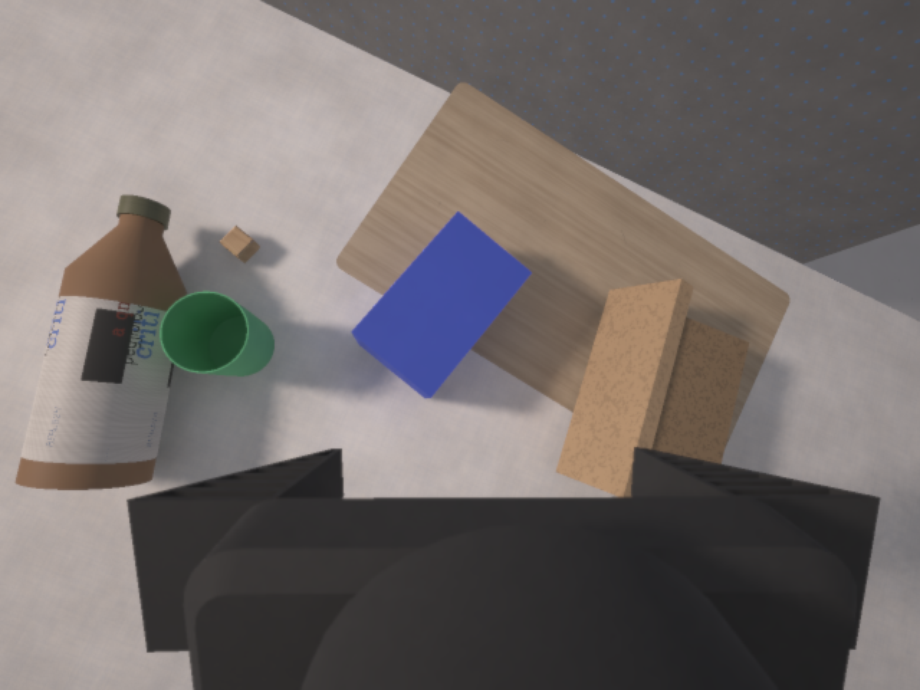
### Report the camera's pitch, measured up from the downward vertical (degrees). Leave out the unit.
11

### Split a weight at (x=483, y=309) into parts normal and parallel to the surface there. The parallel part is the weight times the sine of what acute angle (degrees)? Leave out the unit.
0

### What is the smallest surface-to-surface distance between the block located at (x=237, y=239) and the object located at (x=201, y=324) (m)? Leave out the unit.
0.041

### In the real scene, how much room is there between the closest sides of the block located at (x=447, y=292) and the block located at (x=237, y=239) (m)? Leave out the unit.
0.110

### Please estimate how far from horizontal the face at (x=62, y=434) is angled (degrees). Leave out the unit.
2

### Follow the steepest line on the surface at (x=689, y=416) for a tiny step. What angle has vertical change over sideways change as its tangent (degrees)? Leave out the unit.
0

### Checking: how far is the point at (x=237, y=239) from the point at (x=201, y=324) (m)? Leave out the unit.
0.070

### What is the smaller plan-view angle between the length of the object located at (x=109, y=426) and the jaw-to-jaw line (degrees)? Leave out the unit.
85

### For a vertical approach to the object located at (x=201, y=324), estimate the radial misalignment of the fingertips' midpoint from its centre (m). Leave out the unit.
0.166

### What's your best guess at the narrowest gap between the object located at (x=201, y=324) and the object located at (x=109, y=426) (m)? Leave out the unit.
0.009

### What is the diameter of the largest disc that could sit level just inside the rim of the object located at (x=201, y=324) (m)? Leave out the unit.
0.050

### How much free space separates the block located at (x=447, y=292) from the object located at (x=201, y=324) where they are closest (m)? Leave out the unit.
0.063

